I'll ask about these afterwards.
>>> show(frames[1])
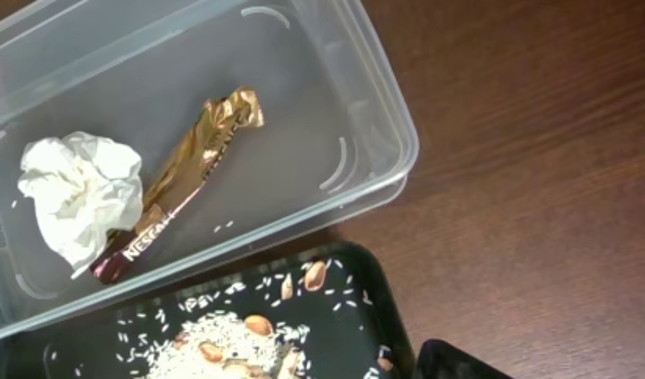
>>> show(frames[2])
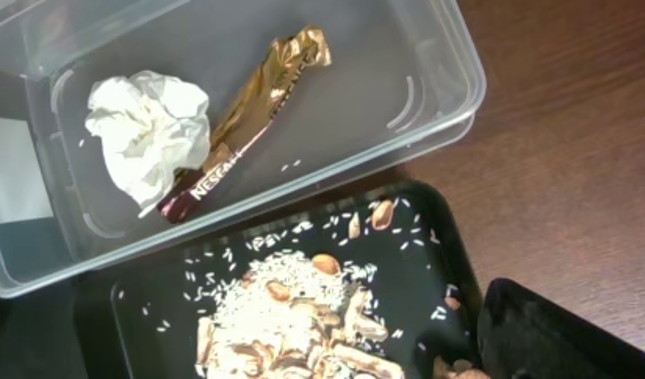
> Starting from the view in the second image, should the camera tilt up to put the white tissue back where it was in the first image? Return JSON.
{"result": "yes"}
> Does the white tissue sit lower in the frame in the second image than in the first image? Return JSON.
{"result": "no"}
